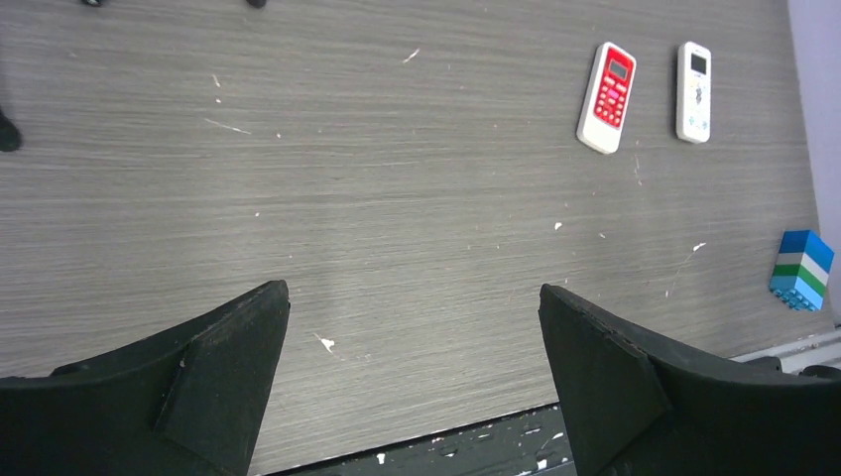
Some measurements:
Input: Find the depth of the remote near [693, 55].
Output: 56.4cm
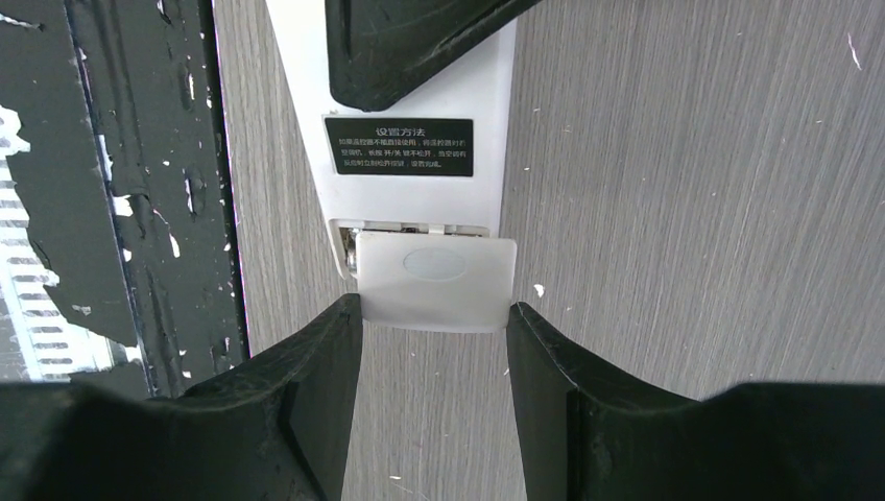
Input: Find the depth of the black label.
Output: 11.4cm
